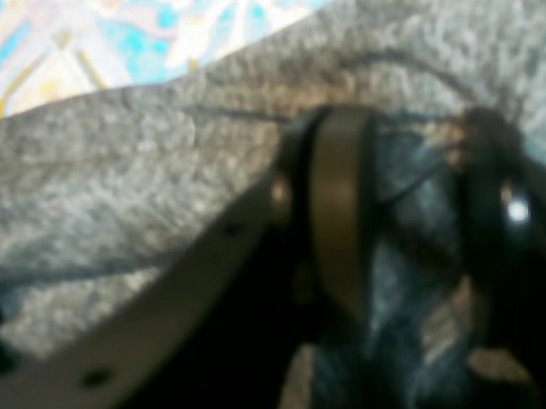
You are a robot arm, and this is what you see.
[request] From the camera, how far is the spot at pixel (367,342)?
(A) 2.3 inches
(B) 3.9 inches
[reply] (B)
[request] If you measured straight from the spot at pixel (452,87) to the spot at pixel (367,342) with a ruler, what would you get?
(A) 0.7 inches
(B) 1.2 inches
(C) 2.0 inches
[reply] (C)
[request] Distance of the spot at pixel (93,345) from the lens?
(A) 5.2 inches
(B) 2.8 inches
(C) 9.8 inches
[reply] (B)
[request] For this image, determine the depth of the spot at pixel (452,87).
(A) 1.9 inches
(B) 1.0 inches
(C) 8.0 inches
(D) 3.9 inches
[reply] (D)
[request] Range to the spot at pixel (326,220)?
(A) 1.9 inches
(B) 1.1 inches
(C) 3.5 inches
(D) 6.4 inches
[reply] (C)
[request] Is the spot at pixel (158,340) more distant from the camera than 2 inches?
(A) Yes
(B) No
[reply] (A)
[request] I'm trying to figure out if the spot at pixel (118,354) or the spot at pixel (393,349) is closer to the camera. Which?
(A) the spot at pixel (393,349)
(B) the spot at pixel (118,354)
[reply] (B)
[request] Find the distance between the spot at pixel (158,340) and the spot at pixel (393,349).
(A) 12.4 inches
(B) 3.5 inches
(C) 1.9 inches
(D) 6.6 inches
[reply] (C)
